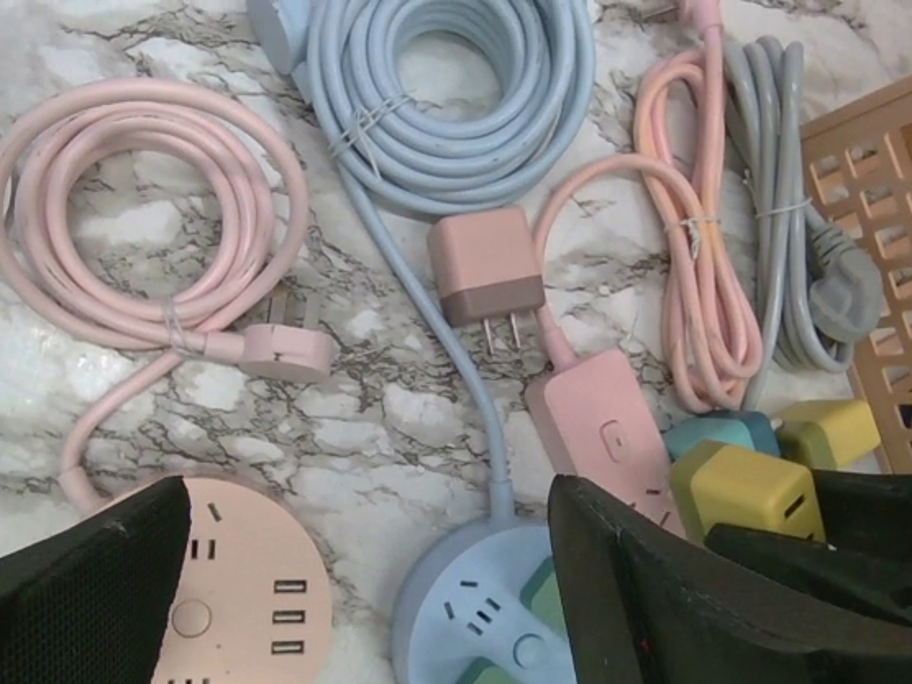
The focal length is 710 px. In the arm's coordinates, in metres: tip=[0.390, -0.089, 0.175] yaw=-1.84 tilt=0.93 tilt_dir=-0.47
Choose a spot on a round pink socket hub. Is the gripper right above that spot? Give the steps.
Round pink socket hub: at (245, 648)
Where the gripper would land: (286, 454)
Error right in the picture ≈ -0.018 m
Error up in the picture ≈ -0.073 m
Picture right, in the arm's axes = (cos(yaw), sin(yaw)) = (cos(-1.84), sin(-1.84)) = (-0.266, -0.964)
Picture up, in the arm's axes = (-sin(yaw), cos(yaw)) = (0.964, -0.266)
Move = error right × picture right + error up × picture up = -0.018 × (-0.266, -0.964) + (-0.073) × (0.964, -0.266) = (-0.066, 0.037) m
Goal = tip + move = (0.390, -0.089) + (-0.066, 0.037) = (0.324, -0.052) m
Distance to move = √((-0.066)² + 0.037²) = 0.076 m
Lined up (within 0.02 m)? 0.076 ≥ 0.02, so no
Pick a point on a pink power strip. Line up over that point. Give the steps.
Pink power strip: at (588, 405)
Where the gripper would land: (286, 454)
Error right in the picture ≈ 0.127 m
Error up in the picture ≈ 0.022 m
Picture right, in the arm's axes = (cos(yaw), sin(yaw)) = (cos(-1.84), sin(-1.84)) = (-0.266, -0.964)
Picture up, in the arm's axes = (-sin(yaw), cos(yaw)) = (0.964, -0.266)
Move = error right × picture right + error up × picture up = 0.127 × (-0.266, -0.964) + 0.022 × (0.964, -0.266) = (-0.013, -0.128) m
Goal = tip + move = (0.390, -0.089) + (-0.013, -0.128) = (0.377, -0.217) m
Distance to move = √((-0.013)² + (-0.128)²) = 0.129 m
Lined up before the move (within 0.02 m)? 0.129 ≥ 0.02, so no
